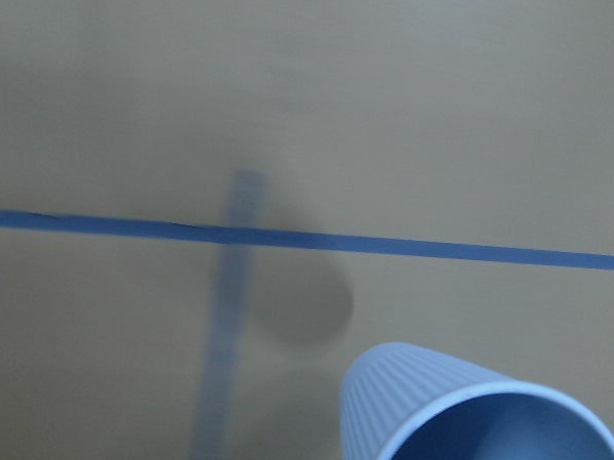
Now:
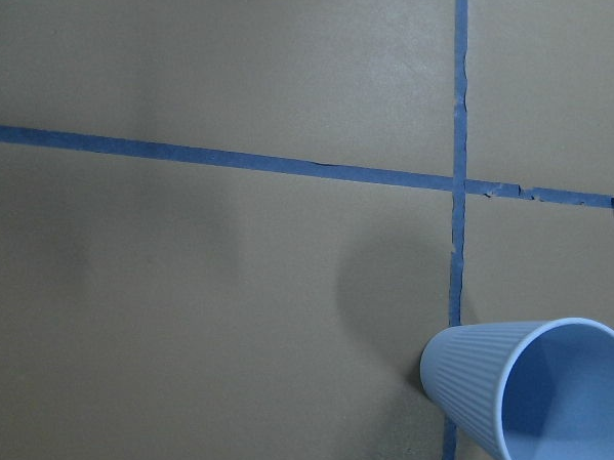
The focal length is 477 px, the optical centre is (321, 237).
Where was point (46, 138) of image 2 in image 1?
[466, 253]
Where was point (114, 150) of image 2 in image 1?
[520, 261]
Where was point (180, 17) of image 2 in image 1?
[577, 127]
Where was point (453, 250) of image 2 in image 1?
out of view
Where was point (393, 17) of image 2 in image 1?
out of view
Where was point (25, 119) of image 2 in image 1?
[448, 236]
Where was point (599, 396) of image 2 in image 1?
out of view
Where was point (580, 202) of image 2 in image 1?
out of view
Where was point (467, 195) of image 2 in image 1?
out of view
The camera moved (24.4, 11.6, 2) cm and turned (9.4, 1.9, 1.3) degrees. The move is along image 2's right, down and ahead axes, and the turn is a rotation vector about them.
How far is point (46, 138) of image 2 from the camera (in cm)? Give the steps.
In image 1: (466, 253)
Lens distortion: small
Corrected for the turn = (466, 253) rotated by (-9.4, -1.9, -1.3) degrees = (453, 329)
Shift in x = 453 - 46 = 407 px
Pixels from centre = 453 - 321 = 132 px
Depth = (focal length * move right - pixels from centre * move ahead) / shift = (477 * 24.4 - 132 * 2) / 407 = (11638.8 - 264) / 407 = 11374.8 / 407 = 27.9 cm
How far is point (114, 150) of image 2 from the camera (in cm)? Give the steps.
In image 1: (520, 261)
Lens distortion: small
Corrected for the turn = (520, 261) rotated by (-9.4, -1.9, -1.3) degrees = (507, 336)
Shift in x = 507 - 114 = 393 px
Pixels from centre = 507 - 321 = 186 px
Depth = (focal length * move right - pixels from centre * move ahead) / shift = (477 * 24.4 - 186 * 2) / 393 = (11638.8 - 372) / 393 = 11266.8 / 393 = 28.7 cm
